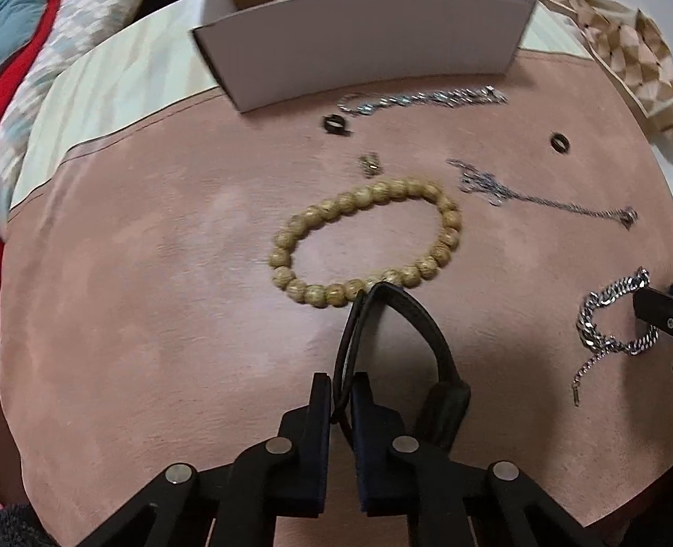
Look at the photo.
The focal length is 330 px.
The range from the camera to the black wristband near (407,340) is 13.4 centimeters.
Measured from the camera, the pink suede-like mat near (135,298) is 15.1 centimeters away.
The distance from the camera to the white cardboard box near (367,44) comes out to 14.1 centimeters.
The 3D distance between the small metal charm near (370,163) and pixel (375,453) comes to 13.0 centimeters.
